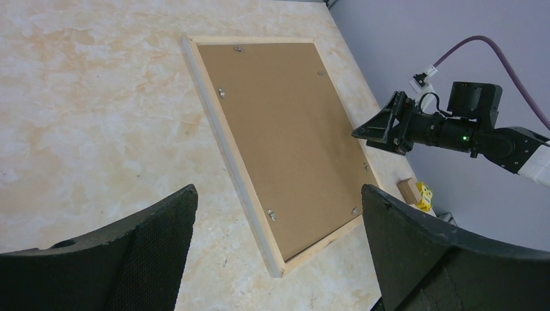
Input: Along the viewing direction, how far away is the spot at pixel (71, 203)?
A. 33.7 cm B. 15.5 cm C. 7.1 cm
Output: A
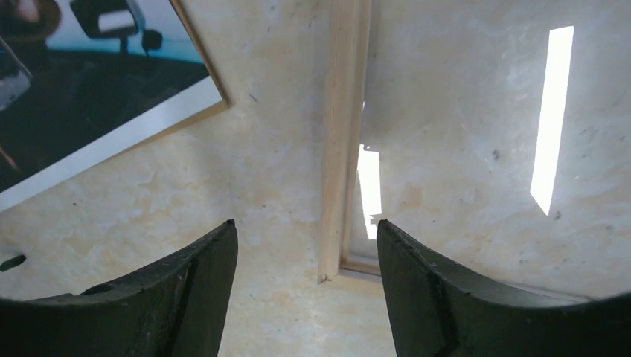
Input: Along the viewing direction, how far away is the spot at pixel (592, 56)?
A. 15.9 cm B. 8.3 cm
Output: A
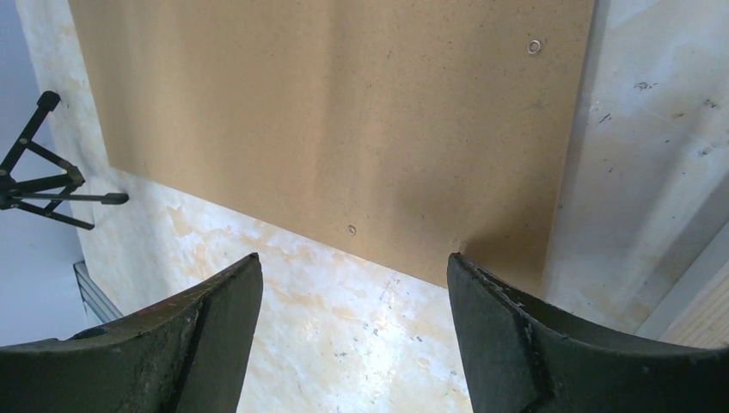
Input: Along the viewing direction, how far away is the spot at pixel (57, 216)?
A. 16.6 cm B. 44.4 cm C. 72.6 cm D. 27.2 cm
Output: B
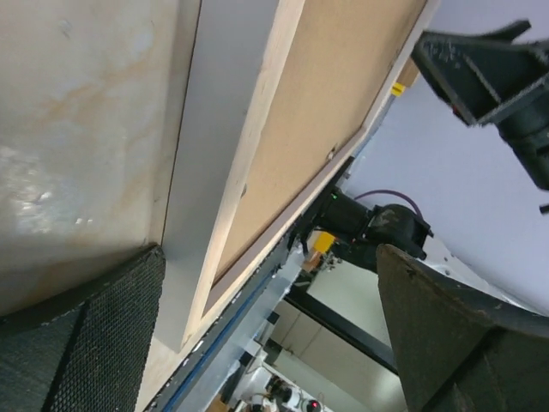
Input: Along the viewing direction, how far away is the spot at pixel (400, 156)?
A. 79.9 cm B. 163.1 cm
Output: A
